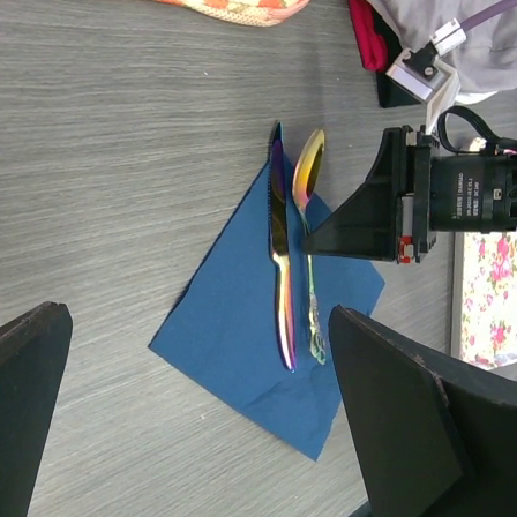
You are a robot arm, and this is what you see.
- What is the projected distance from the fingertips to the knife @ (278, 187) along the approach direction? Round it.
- Only counting the approach direction, the knife @ (278, 187) is forward of the fingertip plane by 8 inches.
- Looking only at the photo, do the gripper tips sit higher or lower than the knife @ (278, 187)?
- The gripper tips are lower in the photo.
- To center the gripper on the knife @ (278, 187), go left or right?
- The side of the gripper that the knife @ (278, 187) is on is the right.
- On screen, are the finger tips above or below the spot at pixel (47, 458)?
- The finger tips appear above the spot at pixel (47, 458) in the photo.
